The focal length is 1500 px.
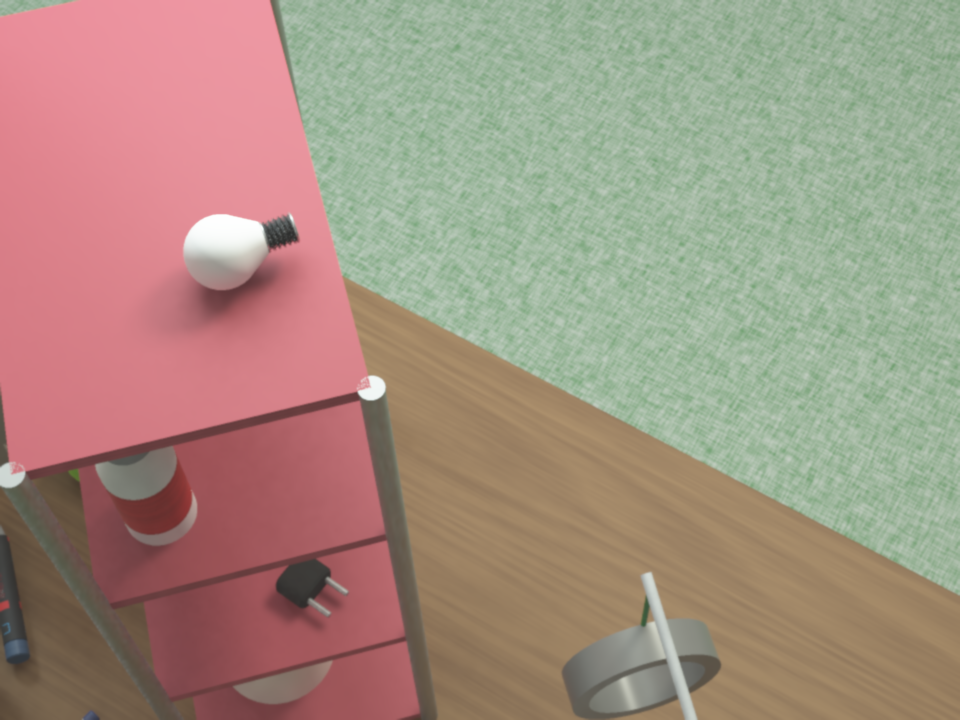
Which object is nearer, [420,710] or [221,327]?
[221,327]

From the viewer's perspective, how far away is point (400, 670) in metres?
1.178

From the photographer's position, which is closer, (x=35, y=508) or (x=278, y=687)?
(x=35, y=508)

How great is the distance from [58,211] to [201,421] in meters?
0.155

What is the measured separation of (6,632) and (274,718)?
0.751ft

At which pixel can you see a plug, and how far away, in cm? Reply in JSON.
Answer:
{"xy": [307, 584], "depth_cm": 101.7}

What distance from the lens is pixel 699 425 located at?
207.5 centimetres

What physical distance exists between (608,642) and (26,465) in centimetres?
37.3

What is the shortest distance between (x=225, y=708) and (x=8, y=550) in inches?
9.17

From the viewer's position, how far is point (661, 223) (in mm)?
2253

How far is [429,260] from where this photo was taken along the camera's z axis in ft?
7.313

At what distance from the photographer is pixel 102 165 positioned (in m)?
0.804

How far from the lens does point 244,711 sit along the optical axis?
3.820 feet

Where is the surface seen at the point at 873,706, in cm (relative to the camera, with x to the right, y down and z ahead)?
(30.6, 26.9, 116.3)

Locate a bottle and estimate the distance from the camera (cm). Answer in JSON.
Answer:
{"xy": [151, 495], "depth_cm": 82.0}

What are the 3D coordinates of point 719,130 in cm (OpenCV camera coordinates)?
(37.5, -35.9, 234.2)

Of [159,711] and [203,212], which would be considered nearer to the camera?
[203,212]

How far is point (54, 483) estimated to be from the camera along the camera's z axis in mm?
1281

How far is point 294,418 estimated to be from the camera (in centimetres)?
91.3
